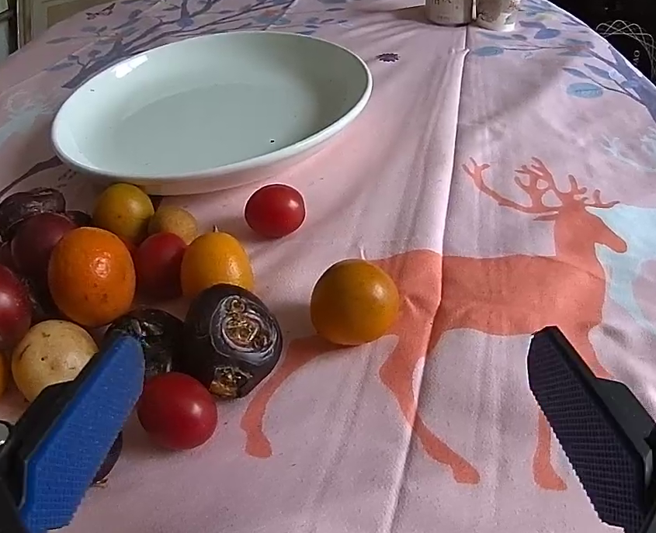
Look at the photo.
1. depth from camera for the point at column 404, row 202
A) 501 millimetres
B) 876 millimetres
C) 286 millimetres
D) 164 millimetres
C
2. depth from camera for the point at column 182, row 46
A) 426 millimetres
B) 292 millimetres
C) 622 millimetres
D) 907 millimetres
A
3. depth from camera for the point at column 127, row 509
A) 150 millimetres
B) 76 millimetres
A
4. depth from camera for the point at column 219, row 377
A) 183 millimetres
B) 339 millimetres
A
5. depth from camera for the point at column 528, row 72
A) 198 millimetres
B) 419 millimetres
B
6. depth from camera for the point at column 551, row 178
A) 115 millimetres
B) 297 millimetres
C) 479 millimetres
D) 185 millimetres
B
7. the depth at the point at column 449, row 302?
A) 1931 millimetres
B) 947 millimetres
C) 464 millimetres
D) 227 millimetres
D
